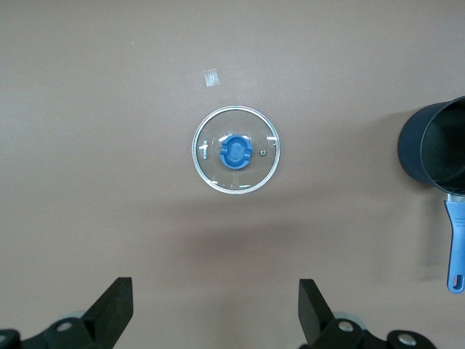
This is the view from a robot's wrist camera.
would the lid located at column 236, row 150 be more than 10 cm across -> Yes
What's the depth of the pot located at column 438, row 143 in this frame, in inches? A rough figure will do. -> 21 in
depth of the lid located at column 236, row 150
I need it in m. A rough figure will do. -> 0.51 m
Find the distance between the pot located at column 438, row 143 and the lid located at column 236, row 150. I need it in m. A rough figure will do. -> 0.39 m
